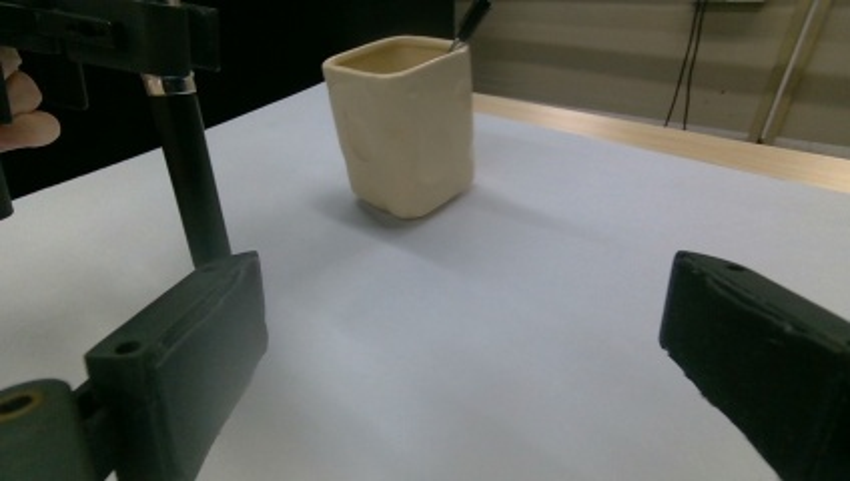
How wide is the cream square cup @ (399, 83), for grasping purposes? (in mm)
Width-wise, the cream square cup @ (399, 83) comes in at 97 mm.
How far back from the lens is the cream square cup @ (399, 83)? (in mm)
The cream square cup @ (399, 83) has a depth from the camera of 257 mm.
